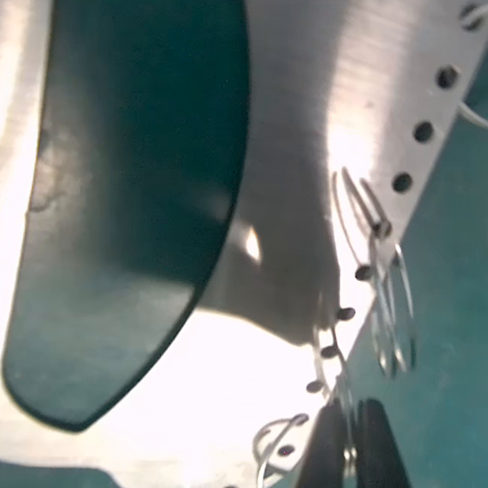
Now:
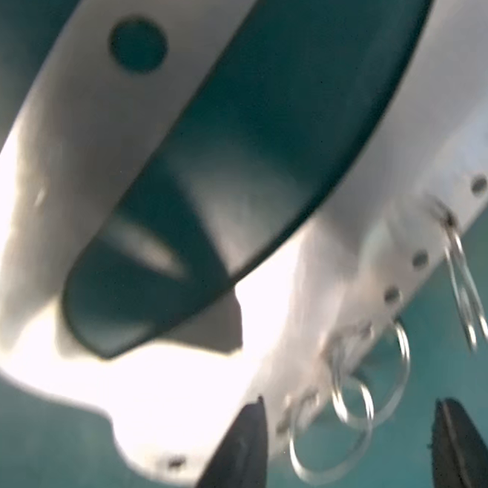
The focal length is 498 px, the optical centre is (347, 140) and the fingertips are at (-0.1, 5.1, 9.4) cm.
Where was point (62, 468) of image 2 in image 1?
out of view
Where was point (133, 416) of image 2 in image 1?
[130, 467]
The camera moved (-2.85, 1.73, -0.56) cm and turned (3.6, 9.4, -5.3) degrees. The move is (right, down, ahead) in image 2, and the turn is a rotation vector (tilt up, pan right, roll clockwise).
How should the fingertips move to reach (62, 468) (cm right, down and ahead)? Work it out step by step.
Match in image 1: out of view, so can't triangulate
Depth by eye ≈ 10.0 cm
Right of the camera ≈ -5.7 cm
Down from the camera ≈ 6.1 cm
Offset = (right, down, depth) - fingertips = (-5.7, 6.1, 10.0) - (-0.1, 5.1, 9.4) = (-5.6, 1.0, 0.6) cm
If I closed now, would that point be between the fingertips? no
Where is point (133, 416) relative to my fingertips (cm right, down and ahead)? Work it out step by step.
Match in image 1: (130, 467)
Lens distortion: small
Without the rotation = (130, 467) rotated by (-3.6, -9.4, 5.3) degrees = (-26, 521)
Parallax in x = -26 - 133 = -159 px
Pixels from centre = -26 - 347 = -373 px
Depth = (focal length × move right - pixels from centre × move ahead) / parallax = (498 × (-2.85) - (-373) × (-0.56)) / (-159) = (-1419.3 - 208.88) / (-159) = -1628.18 / (-159) = 10.2 cm
Right of the camera ≈ -4.4 cm
Down from the camera ≈ 5.2 cm
Offset = (right, down, depth) - fingertips = (-4.4, 5.2, 10.2) - (-0.1, 5.1, 9.4) = (-4.3, 0.1, 0.8) cm
If I closed now, would that point be between the fingertips? maybe
